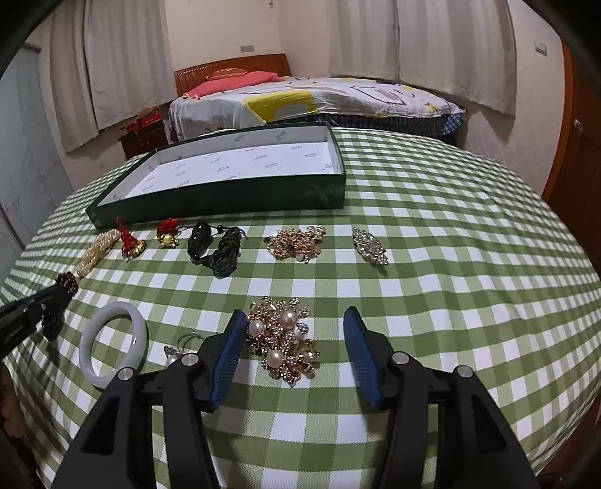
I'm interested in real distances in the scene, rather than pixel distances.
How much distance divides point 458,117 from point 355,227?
56.55 inches

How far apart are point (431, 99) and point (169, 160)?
1.370 metres

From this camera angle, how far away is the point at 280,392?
0.100m

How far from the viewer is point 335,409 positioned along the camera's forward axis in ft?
0.295

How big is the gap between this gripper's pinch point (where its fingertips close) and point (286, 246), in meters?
0.060

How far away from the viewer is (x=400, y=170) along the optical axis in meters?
0.263

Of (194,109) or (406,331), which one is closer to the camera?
(406,331)

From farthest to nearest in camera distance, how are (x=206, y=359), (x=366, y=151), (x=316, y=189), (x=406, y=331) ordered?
(x=366, y=151) > (x=316, y=189) > (x=406, y=331) > (x=206, y=359)

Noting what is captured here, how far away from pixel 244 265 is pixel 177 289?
0.176ft

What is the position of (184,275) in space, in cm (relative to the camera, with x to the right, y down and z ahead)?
(-8.3, 1.4, 16.3)

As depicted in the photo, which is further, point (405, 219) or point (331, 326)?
point (405, 219)

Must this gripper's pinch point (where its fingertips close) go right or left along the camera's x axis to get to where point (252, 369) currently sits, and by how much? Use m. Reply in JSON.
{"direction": "left", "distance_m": 0.022}

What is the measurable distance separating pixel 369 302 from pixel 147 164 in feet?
1.392

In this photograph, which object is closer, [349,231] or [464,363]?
[464,363]

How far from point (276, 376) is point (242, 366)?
0.020 m

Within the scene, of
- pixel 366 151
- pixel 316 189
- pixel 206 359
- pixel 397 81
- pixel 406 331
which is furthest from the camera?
pixel 397 81

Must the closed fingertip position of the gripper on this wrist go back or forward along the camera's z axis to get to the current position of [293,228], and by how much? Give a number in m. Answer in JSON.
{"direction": "forward", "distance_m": 0.046}

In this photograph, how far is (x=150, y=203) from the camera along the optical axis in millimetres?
205

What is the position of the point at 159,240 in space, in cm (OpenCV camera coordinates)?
(-12.8, -1.7, 19.5)

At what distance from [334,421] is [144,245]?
8.42 inches

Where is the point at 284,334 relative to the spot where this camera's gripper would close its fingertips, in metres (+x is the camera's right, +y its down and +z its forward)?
(-0.006, 0.004, -0.011)

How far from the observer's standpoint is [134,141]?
1.546 meters

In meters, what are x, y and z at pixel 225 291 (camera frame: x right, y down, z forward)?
(-0.046, 0.022, 0.150)

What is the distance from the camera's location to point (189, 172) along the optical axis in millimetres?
309

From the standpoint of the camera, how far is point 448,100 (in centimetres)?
97.9

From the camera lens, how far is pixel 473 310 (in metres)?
0.118

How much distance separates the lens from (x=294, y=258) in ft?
0.545
